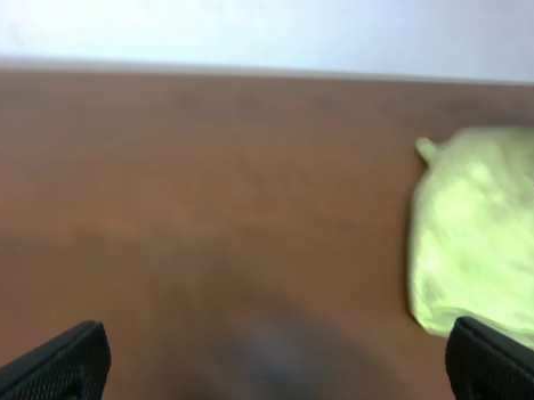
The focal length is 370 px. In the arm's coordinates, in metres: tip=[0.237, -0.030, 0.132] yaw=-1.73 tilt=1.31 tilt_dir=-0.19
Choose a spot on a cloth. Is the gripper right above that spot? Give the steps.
Cloth: at (494, 274)
Going straight down, the gripper lands: below the picture
Gap right in the picture ~ 0.196 m
Gap up in the picture ~ 0.139 m
Picture right, in the arm's axes = (cos(yaw), sin(yaw)) = (cos(-1.73), sin(-1.73)) = (-0.159, -0.987)
Picture up, in the arm's axes = (-sin(yaw), cos(yaw)) = (0.987, -0.159)
Move = gap right * picture right + gap up * picture up = 0.196 * (-0.159, -0.987) + 0.139 * (0.987, -0.159) = (0.106, -0.216) m
Target = tip + move = (0.237, -0.030) + (0.106, -0.216) = (0.343, -0.246) m
Length of the move = sqrt(0.106**2 + (-0.216)**2) = 0.241 m
Lined up (within 0.02 m)? 0.241 >= 0.02, so no
